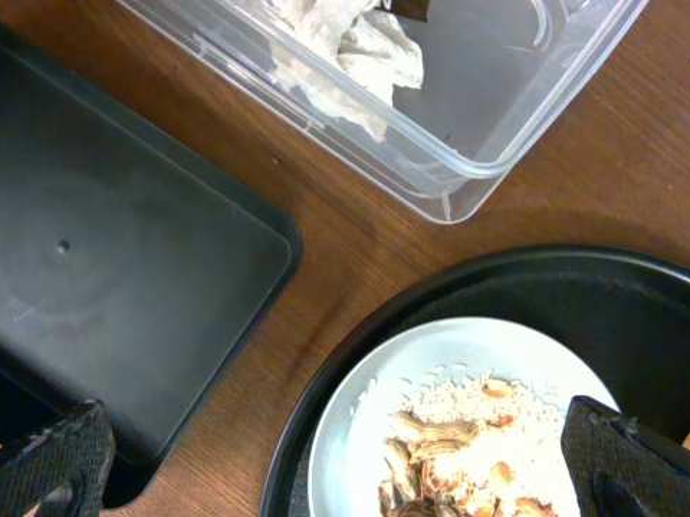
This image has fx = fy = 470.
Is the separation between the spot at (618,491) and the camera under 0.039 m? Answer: no
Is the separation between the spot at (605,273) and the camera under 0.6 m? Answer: yes
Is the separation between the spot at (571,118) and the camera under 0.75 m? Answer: yes
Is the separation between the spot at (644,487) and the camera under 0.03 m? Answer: no
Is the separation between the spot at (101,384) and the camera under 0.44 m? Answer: yes
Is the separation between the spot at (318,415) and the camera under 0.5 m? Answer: yes
